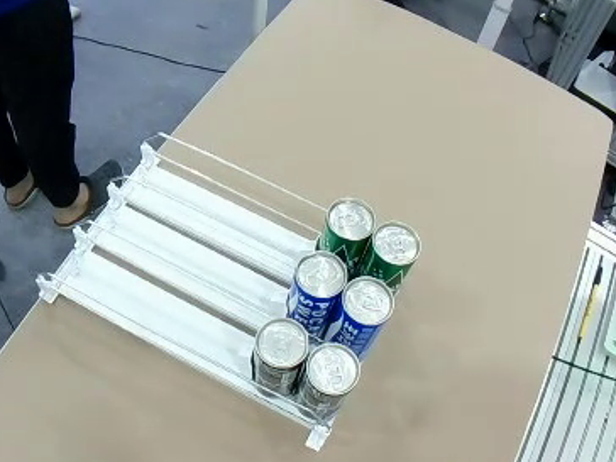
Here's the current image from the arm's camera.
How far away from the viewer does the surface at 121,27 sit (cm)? 221.7 cm
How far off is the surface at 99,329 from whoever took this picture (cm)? 68.1 cm
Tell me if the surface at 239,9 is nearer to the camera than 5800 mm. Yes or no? Yes
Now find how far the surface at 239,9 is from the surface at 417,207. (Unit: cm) 179.1 cm
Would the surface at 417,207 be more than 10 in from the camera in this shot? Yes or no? Yes
